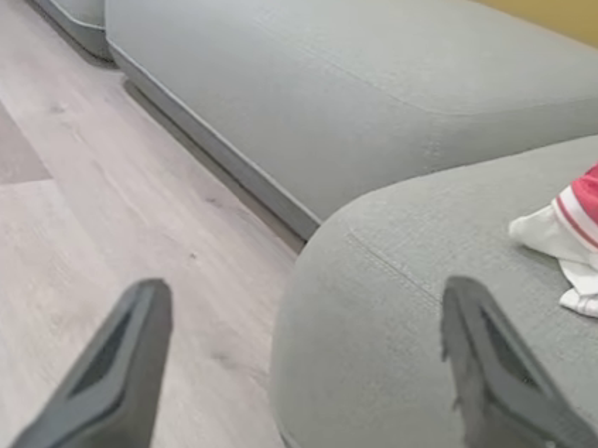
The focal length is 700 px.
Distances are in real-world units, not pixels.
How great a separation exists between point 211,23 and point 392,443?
0.917 meters

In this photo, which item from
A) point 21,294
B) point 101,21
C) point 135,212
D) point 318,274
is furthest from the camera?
point 101,21

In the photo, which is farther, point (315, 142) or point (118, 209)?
point (118, 209)

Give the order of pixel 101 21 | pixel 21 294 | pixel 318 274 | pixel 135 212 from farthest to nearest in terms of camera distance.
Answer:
pixel 101 21 > pixel 135 212 > pixel 21 294 > pixel 318 274

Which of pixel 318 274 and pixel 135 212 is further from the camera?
pixel 135 212

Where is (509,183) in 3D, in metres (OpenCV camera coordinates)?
(0.191, -0.038, 0.622)

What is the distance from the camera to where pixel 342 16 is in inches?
43.97

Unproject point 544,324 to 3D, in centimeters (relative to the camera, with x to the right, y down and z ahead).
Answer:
(16.5, 6.8, 46.1)

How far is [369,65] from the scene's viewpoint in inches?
37.99

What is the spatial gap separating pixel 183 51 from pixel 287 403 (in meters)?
0.876

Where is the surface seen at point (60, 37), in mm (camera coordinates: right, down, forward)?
(-699, -547, 2034)

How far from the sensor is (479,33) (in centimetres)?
111.4

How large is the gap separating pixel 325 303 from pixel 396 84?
0.436 metres

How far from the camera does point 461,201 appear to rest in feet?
1.940

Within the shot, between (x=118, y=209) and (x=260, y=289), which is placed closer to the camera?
(x=260, y=289)

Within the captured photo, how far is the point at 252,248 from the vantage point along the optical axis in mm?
1153

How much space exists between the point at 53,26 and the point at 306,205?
1.435 metres

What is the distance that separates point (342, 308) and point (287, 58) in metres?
0.608

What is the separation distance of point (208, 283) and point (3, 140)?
63.6 centimetres

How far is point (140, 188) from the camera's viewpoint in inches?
50.84

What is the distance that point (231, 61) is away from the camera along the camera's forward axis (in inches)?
46.81

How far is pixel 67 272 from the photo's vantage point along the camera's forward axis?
104.6 centimetres

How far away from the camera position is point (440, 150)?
2.811ft
